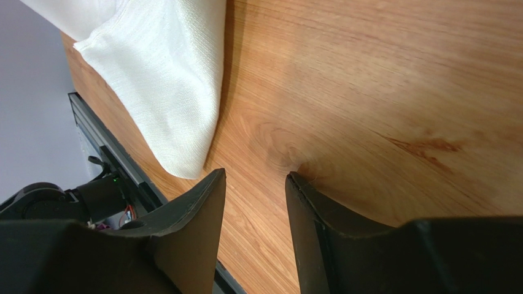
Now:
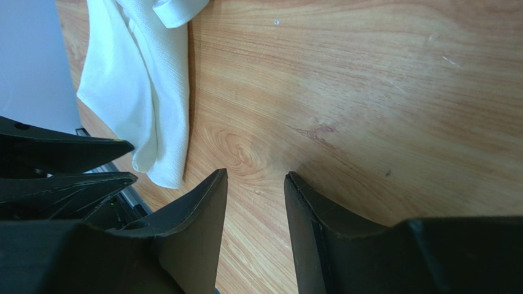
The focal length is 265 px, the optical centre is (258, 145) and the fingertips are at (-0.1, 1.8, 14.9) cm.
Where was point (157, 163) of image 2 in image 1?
[173, 152]
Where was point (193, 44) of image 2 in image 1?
[232, 7]
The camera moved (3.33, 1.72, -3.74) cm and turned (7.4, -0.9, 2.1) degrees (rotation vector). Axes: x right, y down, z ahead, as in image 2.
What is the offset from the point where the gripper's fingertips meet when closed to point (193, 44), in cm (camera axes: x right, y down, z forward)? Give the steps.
In image 1: (232, 7)
Lens distortion: small
Without the rotation = (232, 7) rotated by (-7.4, 0.9, -2.1) degrees = (233, 49)
Disparity in x = 233 - 193 = 40 px
Pixels from centre = 233 - 258 = -25 px
Depth = (focal length × move right - pixels from centre × move ahead) / disparity = (265 × 3.33 - (-25) × (-3.74)) / 40 = (882.45 - 93.5) / 40 = 788.95 / 40 = 19.7 cm
Right of the camera = (x - centre x) × depth / focal length = (193 - 258) × 19.7 / 265 = -4.8 cm
Down from the camera = (y - centre y) × depth / focal length = (44 - 145) × 19.7 / 265 = -7.5 cm
Offset = (right, down, depth) - fingertips = (-4.8, -7.5, 19.7) - (-0.1, 1.8, 14.9) = (-4.7, -9.3, 4.8) cm
Between the fingers? no
